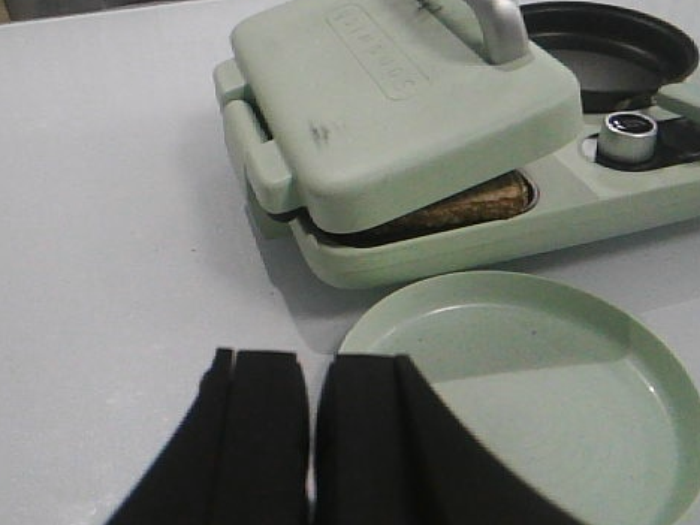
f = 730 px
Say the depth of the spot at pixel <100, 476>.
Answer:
36.8 cm
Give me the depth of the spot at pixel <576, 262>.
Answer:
48.9 cm
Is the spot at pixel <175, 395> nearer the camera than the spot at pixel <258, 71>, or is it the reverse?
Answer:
the spot at pixel <175, 395>
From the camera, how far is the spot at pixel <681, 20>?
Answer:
79.2 cm
